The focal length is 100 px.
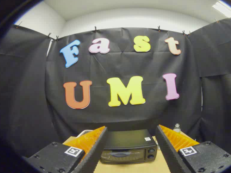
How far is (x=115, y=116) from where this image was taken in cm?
83.9

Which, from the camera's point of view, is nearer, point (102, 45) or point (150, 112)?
point (150, 112)

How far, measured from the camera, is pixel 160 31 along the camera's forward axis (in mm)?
985

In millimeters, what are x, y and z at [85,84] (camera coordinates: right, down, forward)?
(-291, -29, 913)

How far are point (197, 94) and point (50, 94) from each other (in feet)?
5.26

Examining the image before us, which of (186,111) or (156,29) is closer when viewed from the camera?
(186,111)

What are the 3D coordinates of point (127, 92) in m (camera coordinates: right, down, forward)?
(0.111, 0.062, 0.885)

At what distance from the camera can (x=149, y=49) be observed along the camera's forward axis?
945 mm

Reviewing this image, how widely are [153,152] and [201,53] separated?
124.5 centimetres

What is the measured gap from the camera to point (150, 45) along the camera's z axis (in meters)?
0.95

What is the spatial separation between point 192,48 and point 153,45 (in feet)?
1.84

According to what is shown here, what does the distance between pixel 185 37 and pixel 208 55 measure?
45.7 centimetres

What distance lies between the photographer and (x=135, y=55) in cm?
94.0

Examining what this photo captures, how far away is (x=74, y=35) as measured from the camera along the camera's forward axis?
101.4 centimetres

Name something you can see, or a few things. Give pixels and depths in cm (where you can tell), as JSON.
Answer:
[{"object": "black toaster oven", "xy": [128, 150], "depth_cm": 36.5}, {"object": "small clear bottle", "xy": [176, 127]}]

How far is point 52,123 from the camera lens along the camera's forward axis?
2.706ft

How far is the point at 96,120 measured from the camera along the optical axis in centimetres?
83.7
